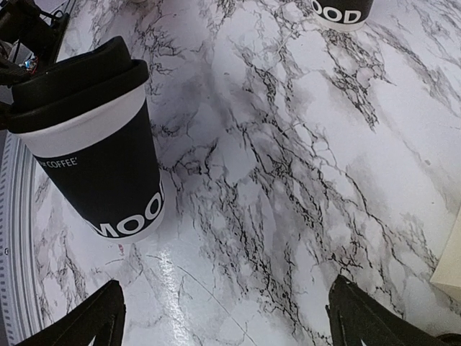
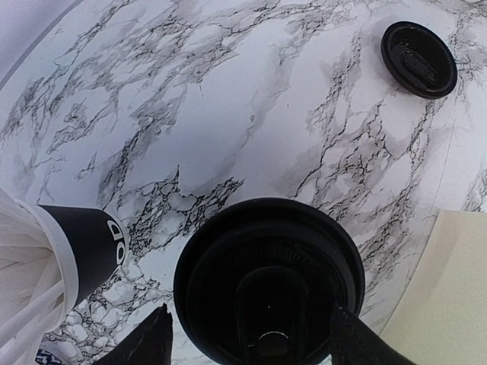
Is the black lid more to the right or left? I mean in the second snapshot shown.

right

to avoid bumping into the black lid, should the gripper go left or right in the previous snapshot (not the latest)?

right

